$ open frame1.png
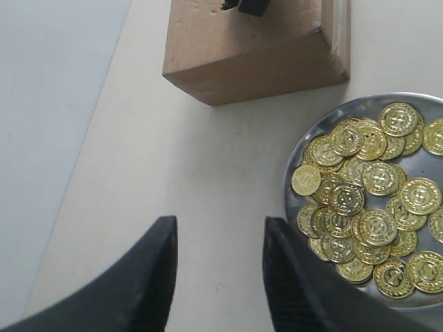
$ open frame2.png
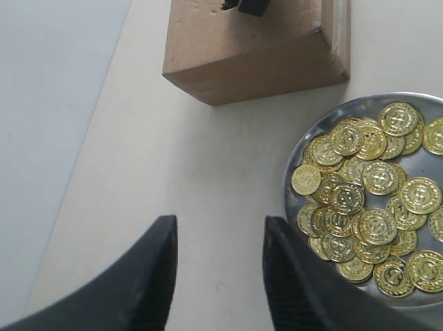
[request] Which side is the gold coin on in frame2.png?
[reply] Right.
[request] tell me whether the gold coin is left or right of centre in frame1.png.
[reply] Right.
